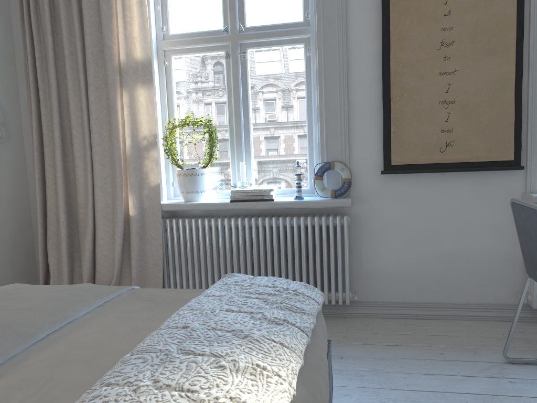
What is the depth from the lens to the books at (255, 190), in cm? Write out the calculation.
Edge pixels: (230, 191), (273, 191)
Real size across the view: about 26.6 cm
Apparent size = 273 - 230 = 43 px
Focal length: about 460 px
Distance from the camera = focal length * real size / apparent size = 460 * 26.6 / 43 = 284.6 cm
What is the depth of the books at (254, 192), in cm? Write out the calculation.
Edge pixels: (230, 192), (273, 191)
Real size across the view: about 27.2 cm
Apparent size = sqrt((273 - 230)^2 + (192 - 191)^2) = 43 px
Distance from the camera = focal length * real size / apparent size = 460 * 27.2 / 43 = 291.0 cm
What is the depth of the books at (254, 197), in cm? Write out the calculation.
Edge pixels: (230, 198), (273, 198)
Real size across the view: about 27.2 cm
Apparent size = 273 - 230 = 43 px
Distance from the camera = focal length * real size / apparent size = 460 * 27.2 / 43 = 291.0 cm
